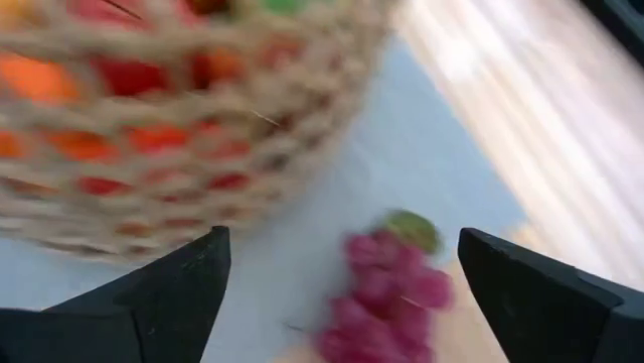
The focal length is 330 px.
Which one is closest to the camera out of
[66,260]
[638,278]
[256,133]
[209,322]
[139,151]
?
[209,322]

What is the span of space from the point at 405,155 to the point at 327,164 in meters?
0.062

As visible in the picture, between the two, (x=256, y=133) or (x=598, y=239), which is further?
(x=598, y=239)

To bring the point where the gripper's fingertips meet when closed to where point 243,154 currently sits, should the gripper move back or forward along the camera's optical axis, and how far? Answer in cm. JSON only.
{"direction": "forward", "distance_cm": 3.1}

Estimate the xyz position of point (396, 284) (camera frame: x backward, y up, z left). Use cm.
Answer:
(-17.1, -5.3, -4.0)

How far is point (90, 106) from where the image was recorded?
0.318 feet

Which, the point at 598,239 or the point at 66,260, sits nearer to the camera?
the point at 66,260

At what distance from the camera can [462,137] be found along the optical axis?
26.8 cm

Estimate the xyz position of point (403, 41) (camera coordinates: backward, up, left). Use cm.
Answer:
(-31.2, 13.7, -7.9)

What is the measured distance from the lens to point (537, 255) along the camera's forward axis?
0.269 ft

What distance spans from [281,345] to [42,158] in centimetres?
14.6

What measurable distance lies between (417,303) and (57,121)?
16.5 centimetres

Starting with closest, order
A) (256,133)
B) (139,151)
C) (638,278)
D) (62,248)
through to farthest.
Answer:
(139,151)
(256,133)
(62,248)
(638,278)

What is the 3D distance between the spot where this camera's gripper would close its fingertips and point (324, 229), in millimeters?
112

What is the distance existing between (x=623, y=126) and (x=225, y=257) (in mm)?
373

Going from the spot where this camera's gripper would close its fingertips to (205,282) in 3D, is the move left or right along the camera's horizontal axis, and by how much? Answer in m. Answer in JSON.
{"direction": "left", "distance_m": 0.041}

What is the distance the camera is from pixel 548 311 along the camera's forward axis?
0.231ft

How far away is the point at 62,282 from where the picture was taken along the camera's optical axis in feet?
0.614

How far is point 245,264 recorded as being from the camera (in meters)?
0.204

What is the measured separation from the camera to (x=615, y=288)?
0.065 metres

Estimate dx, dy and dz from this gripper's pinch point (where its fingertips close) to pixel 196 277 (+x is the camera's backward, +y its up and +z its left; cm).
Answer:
(2.8, -0.5, 4.1)

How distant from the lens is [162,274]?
7.1cm

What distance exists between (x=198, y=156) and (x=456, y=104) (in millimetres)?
235

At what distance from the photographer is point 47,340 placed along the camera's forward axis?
0.139ft

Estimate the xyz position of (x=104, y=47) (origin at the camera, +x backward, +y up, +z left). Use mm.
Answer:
(-88, 37, 59)

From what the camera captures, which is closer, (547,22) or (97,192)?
(97,192)

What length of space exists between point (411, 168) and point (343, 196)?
0.059 metres
